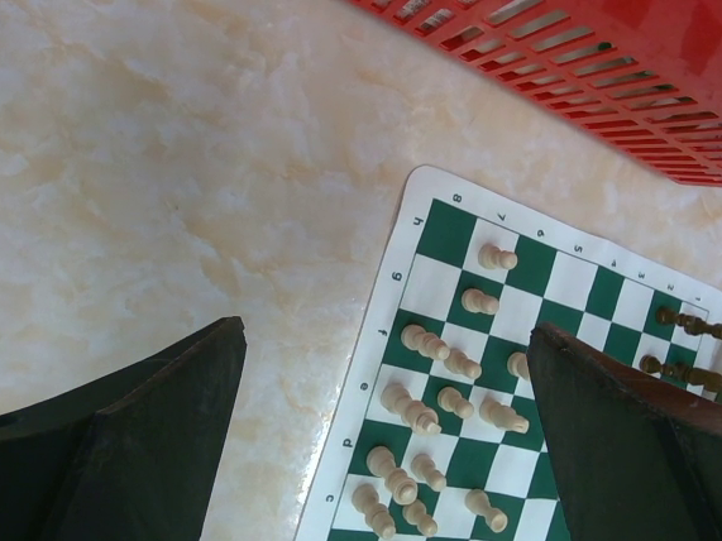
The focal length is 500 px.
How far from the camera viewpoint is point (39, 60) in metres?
0.24

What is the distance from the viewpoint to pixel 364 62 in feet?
0.97

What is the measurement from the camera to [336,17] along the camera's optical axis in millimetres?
286

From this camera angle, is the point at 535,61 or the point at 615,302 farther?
the point at 615,302

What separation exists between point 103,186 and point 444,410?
247mm

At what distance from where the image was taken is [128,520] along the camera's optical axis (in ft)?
0.28

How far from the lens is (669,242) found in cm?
39.9

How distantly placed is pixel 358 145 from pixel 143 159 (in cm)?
11.9

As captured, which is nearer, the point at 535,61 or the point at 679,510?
the point at 679,510

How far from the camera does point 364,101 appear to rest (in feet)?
0.97

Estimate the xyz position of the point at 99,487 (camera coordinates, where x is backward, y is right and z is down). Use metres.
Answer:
(-0.079, -0.041, 0.034)

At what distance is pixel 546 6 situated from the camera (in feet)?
0.69

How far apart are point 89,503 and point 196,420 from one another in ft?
0.13

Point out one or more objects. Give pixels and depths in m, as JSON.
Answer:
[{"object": "bare table", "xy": [158, 157], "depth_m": 0.262}]

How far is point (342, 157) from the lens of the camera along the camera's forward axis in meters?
0.30

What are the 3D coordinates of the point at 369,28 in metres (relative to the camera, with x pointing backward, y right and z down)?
(-0.293, 0.005, -0.145)

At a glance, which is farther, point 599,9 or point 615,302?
point 615,302
